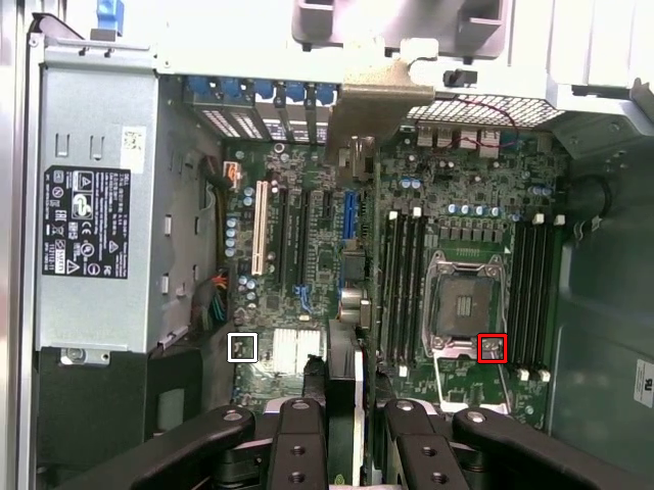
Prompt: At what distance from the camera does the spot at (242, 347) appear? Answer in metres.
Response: 0.383 m.

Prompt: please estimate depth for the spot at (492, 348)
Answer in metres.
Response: 0.382 m.

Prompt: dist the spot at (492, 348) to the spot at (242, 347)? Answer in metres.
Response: 0.238 m.

